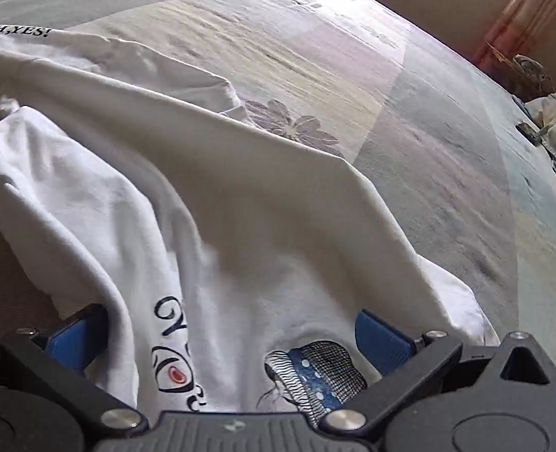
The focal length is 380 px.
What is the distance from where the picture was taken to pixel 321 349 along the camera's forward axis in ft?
0.696

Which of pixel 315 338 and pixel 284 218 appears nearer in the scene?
pixel 315 338

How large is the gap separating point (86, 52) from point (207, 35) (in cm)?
17.4

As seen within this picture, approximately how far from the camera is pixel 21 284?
17.9 centimetres

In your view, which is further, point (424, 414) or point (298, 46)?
point (298, 46)

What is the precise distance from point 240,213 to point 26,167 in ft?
0.476

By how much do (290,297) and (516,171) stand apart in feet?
1.949

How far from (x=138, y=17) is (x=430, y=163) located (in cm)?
41.5

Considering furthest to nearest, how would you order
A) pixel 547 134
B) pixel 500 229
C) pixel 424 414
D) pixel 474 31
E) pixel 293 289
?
pixel 474 31 → pixel 547 134 → pixel 500 229 → pixel 293 289 → pixel 424 414

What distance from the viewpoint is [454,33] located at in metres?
1.960

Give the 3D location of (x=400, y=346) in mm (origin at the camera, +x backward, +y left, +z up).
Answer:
(-105, -37, -35)

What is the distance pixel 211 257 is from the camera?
239 millimetres

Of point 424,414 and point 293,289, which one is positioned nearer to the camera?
point 424,414

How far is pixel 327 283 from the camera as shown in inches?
9.67

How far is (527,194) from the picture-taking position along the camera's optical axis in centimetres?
56.0

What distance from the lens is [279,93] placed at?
16.20 inches

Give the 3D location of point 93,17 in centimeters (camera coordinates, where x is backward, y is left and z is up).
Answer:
(-37.8, 22.0, 26.0)

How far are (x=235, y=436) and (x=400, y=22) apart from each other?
1.341 metres

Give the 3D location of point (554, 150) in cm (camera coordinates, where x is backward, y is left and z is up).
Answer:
(-88.8, -82.2, 21.4)

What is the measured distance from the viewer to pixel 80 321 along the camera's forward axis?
0.097 m

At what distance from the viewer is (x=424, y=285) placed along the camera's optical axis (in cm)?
23.4

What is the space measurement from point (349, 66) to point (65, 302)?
0.540m

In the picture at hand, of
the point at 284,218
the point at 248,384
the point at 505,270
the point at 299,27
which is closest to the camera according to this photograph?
the point at 248,384
